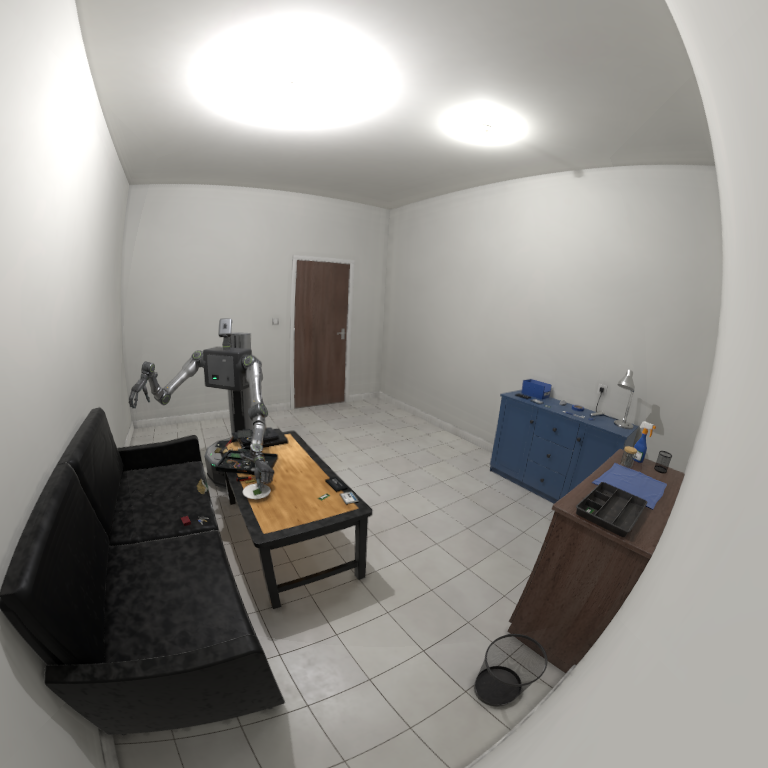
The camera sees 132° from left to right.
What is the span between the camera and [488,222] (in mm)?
3146

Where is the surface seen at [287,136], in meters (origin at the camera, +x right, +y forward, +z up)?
(-0.794, 2.149, 2.036)

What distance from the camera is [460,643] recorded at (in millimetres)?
1255

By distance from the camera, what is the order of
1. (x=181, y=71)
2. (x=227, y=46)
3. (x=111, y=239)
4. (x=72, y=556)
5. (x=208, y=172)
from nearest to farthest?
(x=72, y=556) → (x=227, y=46) → (x=181, y=71) → (x=111, y=239) → (x=208, y=172)

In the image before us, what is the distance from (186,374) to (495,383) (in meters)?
2.88

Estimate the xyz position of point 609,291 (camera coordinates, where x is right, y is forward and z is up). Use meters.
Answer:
(1.831, 2.219, 0.751)

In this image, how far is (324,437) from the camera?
3.62 m

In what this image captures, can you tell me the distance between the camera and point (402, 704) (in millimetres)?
931

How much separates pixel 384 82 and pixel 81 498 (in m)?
2.69

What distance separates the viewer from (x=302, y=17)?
2.704 feet

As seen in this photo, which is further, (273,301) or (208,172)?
(273,301)

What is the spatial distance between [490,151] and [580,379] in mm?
2102

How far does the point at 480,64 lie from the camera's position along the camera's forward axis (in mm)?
1148

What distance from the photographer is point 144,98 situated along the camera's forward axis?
1175 millimetres

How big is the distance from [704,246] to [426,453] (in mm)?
3176

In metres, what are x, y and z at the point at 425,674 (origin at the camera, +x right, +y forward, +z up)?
(0.185, 1.086, -1.293)

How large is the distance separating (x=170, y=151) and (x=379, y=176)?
2169mm

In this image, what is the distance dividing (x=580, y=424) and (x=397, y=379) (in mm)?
2908

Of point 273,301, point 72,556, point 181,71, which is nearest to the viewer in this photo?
point 72,556

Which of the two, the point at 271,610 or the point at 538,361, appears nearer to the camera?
the point at 271,610

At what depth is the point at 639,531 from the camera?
89.0cm

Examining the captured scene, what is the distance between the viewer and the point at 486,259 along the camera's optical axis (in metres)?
3.25

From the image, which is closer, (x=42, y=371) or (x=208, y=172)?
(x=42, y=371)
